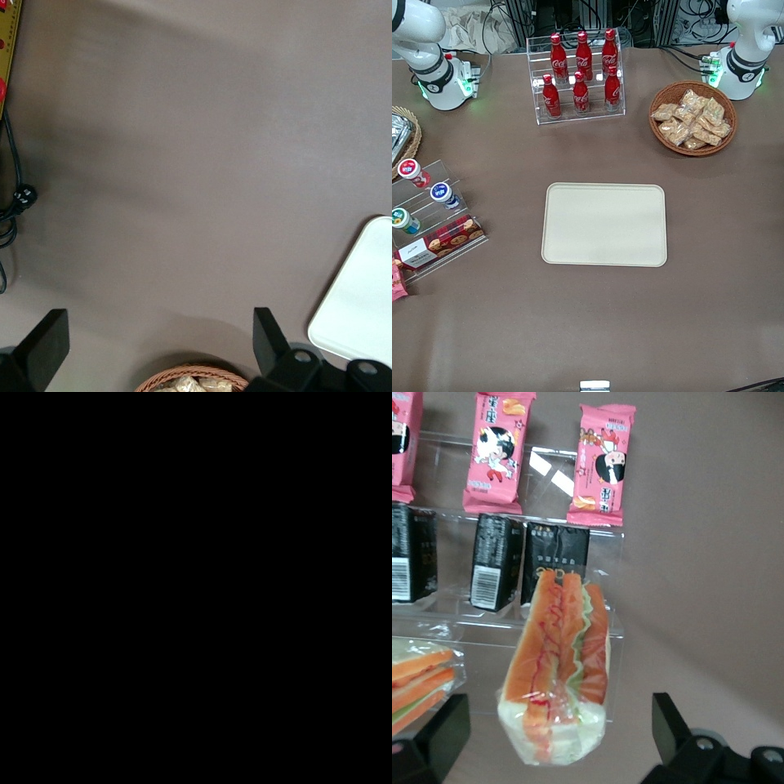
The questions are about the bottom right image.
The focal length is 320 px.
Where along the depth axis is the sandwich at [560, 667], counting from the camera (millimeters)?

About 155 millimeters.

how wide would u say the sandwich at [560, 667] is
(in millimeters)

About 49 millimeters.

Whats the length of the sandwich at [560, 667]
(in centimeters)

About 14.4 centimeters.

